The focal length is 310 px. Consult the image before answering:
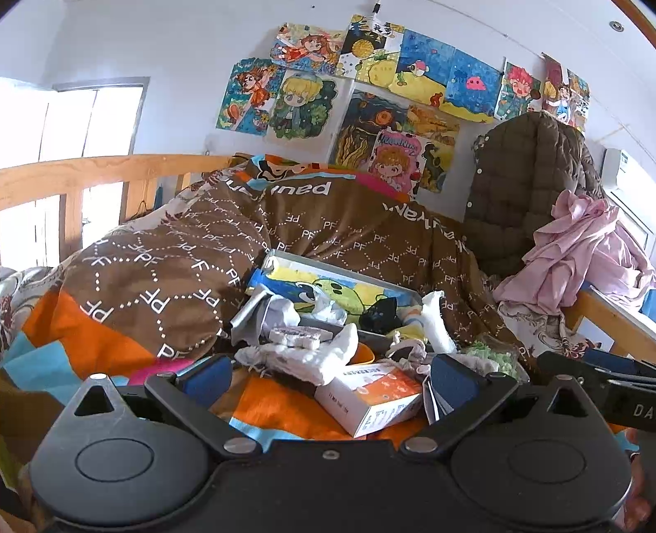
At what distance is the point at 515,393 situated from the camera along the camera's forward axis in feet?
0.257

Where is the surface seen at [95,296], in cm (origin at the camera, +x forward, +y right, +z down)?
(26.4, -25.3, 2.9)

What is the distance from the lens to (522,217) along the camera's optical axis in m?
0.887

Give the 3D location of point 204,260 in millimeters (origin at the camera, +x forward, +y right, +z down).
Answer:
(434, -184, -11)

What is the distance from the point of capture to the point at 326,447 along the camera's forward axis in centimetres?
5.8

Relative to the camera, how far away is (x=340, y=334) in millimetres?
381

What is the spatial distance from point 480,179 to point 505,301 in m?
0.537

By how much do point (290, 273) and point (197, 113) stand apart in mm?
1105

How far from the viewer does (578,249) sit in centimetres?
61.7

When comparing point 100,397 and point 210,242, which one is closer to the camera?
point 100,397

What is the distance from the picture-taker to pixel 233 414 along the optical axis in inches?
10.27

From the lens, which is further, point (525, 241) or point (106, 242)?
point (525, 241)

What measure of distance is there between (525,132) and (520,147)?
68 millimetres

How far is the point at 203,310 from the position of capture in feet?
1.165

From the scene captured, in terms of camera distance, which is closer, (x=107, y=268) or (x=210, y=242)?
(x=107, y=268)

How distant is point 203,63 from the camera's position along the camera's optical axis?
3.838ft

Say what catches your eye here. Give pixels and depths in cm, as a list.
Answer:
- white sock (303, 355): 31.4 cm
- orange carton (371, 396): 30.3 cm
- tin box (328, 266): 68.3 cm

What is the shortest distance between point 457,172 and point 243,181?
3.110 feet
